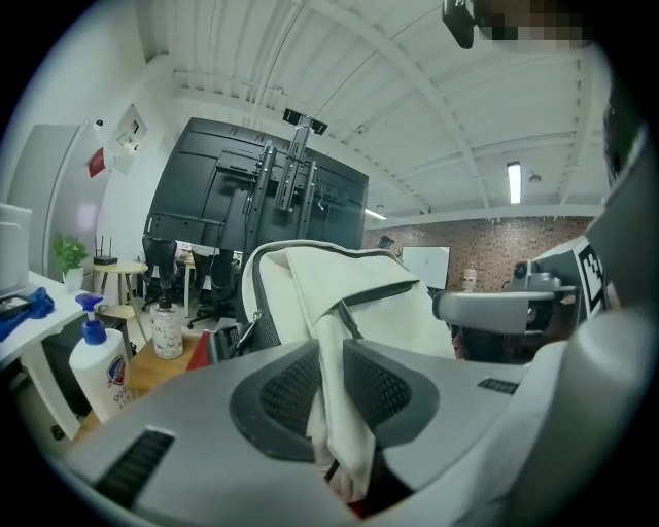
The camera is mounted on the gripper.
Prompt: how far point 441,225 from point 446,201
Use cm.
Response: 67.1 centimetres

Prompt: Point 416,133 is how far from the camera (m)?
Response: 1.687 metres

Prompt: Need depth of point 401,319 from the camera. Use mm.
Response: 173 millimetres

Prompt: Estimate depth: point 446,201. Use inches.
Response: 131.5 inches

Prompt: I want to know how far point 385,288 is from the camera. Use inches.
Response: 7.3 inches

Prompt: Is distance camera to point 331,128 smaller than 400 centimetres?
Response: yes

